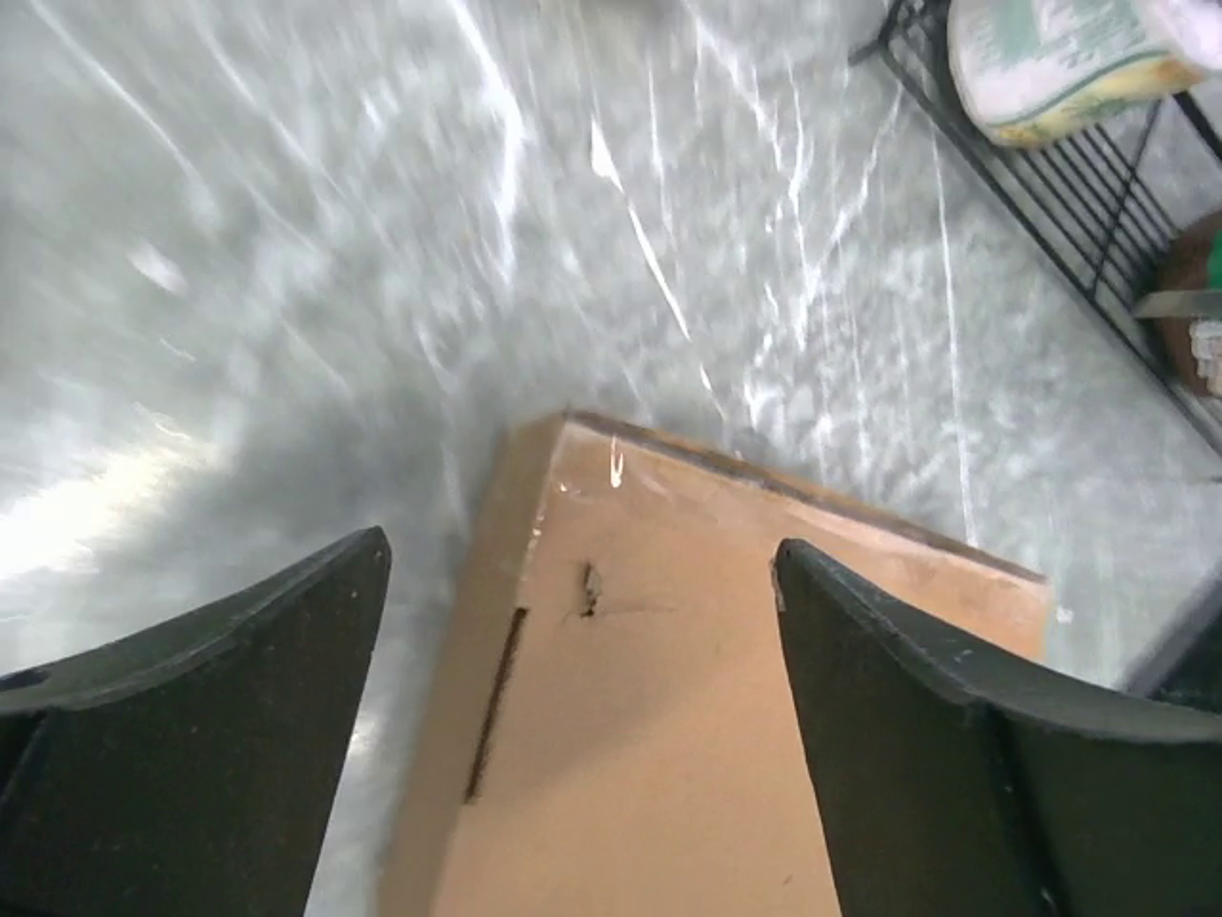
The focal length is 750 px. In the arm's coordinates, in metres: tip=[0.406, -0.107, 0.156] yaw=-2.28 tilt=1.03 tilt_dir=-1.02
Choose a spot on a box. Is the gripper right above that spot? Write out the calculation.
Box: at (707, 709)
Spot straight below the gripper: (416, 534)
Offset right in the image ~ 0.092 m
Offset up in the image ~ -0.059 m
Image right, in the arm's axes = (cos(yaw), sin(yaw)) = (cos(-2.28), sin(-2.28)) = (-0.651, -0.759)
Image up, in the arm's axes = (-sin(yaw), cos(yaw)) = (0.759, -0.651)
Move = offset right * image right + offset up * image up = 0.092 * (-0.651, -0.759) + (-0.059) * (0.759, -0.651) = (-0.105, -0.031) m
Goal = tip + move = (0.406, -0.107) + (-0.105, -0.031) = (0.301, -0.138) m
Distance to move = sqrt((-0.105)**2 + (-0.031)**2) = 0.109 m
Lined up (within 0.02 m)? 0.109 >= 0.02, so no
